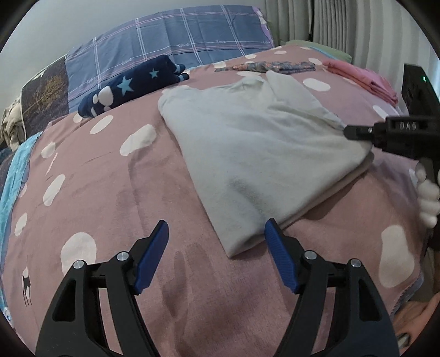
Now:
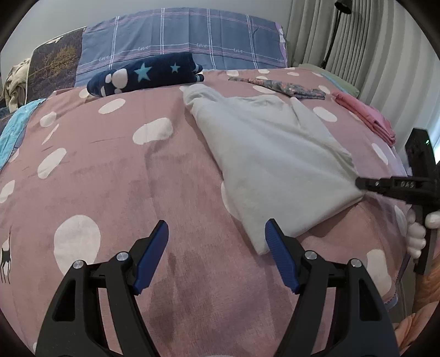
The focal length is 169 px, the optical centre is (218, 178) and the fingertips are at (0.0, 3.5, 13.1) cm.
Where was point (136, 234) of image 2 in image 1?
[124, 242]
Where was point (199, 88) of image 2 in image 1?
[176, 89]
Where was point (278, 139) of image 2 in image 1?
[258, 119]
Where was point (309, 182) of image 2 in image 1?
[296, 158]
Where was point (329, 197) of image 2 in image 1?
[324, 172]
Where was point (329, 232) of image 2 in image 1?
[332, 211]
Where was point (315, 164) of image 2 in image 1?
[301, 138]
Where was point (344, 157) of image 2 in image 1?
[331, 123]
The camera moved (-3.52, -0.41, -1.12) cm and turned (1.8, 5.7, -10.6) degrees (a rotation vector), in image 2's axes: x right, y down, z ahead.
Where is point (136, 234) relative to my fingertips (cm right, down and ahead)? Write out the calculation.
Same point in image 1: (124, 242)
Lens distortion: too large to triangulate
Depth ≈ 12.8 cm
Right of the camera ≈ -7.1 cm
Down from the camera ≈ 4.8 cm
Offset = (right, down, depth) − fingertips = (-7.1, 4.8, 12.8) − (0.0, 3.5, 13.1) = (-7.1, 1.3, -0.3) cm
Is that point where the fingertips would close? no
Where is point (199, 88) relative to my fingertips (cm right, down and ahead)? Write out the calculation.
Same point in image 1: (176, 89)
Lens distortion: large, but it mostly cancels out here
With the camera's turn undone = (176, 89) rotated by (-1.8, -5.7, 10.6) degrees = (176, 86)
Parallax in x = 176 − 199 = -23 px
Pixels from centre = 176 − 218 = -42 px
Depth = (focal length × move right − pixels from centre × move ahead) ÷ parallax = (169 × (-3.52) − (-42) × (-1.12)) ÷ (-23) = (-594.88 − 47.04) ÷ (-23) = -641.92 ÷ (-23) = 27.9 cm
Right of the camera ≈ -3.5 cm
Down from the camera ≈ -16.6 cm
Offset = (right, down, depth) − fingertips = (-3.5, -16.6, 27.9) − (0.0, 3.5, 13.1) = (-3.5, -20.1, 14.8) cm
Is that point where the fingertips would close? no
